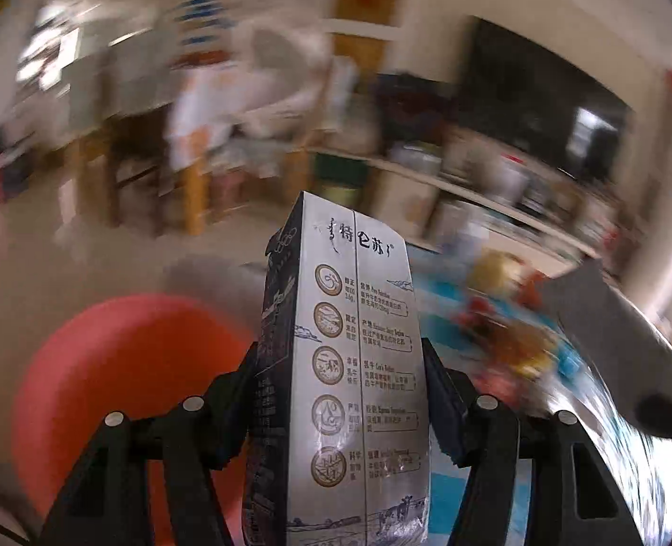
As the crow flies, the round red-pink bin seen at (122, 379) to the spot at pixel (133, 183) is 54.9 inches.
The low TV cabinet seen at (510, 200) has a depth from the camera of 50.1 inches.
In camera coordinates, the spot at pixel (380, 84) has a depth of 49.5 inches.
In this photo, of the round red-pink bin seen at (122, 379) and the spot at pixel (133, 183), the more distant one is the spot at pixel (133, 183).
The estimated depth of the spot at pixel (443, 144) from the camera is 54.3 inches.
